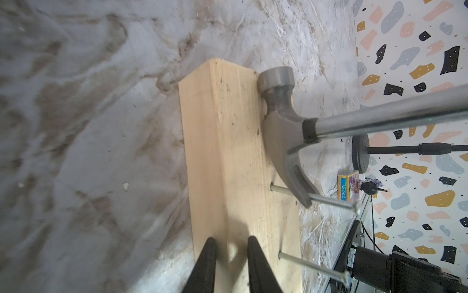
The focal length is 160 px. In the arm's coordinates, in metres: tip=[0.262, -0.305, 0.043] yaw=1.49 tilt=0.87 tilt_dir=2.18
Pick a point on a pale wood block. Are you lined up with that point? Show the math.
Pale wood block: pixel (228, 152)
Spot straight below the gripper: (231, 245)
Error right in the image ≈ -0.007 m
Error up in the image ≈ 0.051 m
Image right, in the arm's axes = (cos(yaw), sin(yaw)) = (cos(1.49), sin(1.49)) = (0.081, 0.997)
Image up, in the arm's axes = (-sin(yaw), cos(yaw)) = (-0.997, 0.081)
Move = error right * image right + error up * image up = -0.007 * (0.081, 0.997) + 0.051 * (-0.997, 0.081) = (-0.051, -0.003) m
Goal = tip + move = (0.262, -0.305) + (-0.051, -0.003) = (0.211, -0.308) m
Distance to move = sqrt((-0.051)^2 + (-0.003)^2) = 0.051 m
Lined up (within 0.02 m)? 0.051 >= 0.02, so no
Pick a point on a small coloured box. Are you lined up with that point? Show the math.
Small coloured box: pixel (348, 185)
Spot straight below the gripper: (231, 245)
Error right in the image ≈ 0.321 m
Error up in the image ≈ -0.003 m
Image right, in the arm's axes = (cos(yaw), sin(yaw)) = (cos(1.49), sin(1.49)) = (0.081, 0.997)
Image up, in the arm's axes = (-sin(yaw), cos(yaw)) = (-0.997, 0.081)
Move = error right * image right + error up * image up = 0.321 * (0.081, 0.997) + (-0.003) * (-0.997, 0.081) = (0.029, 0.320) m
Goal = tip + move = (0.262, -0.305) + (0.029, 0.320) = (0.291, 0.015) m
Distance to move = sqrt(0.029^2 + 0.320^2) = 0.321 m
Lined up (within 0.02 m)? 0.321 >= 0.02, so no
